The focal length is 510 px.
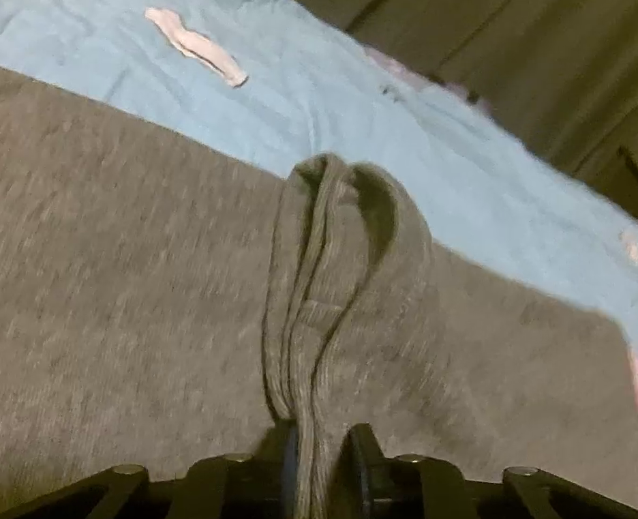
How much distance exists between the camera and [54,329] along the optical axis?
13.4cm

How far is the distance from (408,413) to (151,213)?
11.2 cm

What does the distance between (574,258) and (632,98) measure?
1163 mm

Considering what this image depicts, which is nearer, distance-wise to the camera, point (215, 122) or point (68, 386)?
point (68, 386)

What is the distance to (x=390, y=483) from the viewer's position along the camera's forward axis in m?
0.098

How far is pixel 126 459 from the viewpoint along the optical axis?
4.82 inches

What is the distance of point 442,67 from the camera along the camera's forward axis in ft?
3.940

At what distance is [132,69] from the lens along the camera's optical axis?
249 mm

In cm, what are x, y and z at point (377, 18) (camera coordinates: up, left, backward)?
(57.1, -13.3, -110.7)

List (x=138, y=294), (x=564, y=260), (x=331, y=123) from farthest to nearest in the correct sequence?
(x=564, y=260) → (x=331, y=123) → (x=138, y=294)

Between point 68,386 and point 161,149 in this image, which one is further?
point 161,149

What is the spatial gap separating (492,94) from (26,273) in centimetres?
132.2

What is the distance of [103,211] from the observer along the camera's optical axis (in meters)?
0.159

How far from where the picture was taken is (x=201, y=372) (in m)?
0.153

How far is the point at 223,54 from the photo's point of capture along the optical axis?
31.2cm

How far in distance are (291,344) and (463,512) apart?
3.80 inches

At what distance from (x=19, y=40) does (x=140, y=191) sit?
142mm

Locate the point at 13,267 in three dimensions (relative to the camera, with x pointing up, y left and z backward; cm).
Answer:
(0.0, 9.2, -13.5)

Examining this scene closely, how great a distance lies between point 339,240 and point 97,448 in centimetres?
11.1

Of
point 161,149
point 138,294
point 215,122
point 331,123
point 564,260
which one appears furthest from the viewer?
point 564,260

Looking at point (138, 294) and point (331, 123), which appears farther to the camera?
point (331, 123)

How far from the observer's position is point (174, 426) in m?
0.137

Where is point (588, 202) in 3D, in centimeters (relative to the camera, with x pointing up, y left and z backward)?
(7.6, -32.5, -55.8)
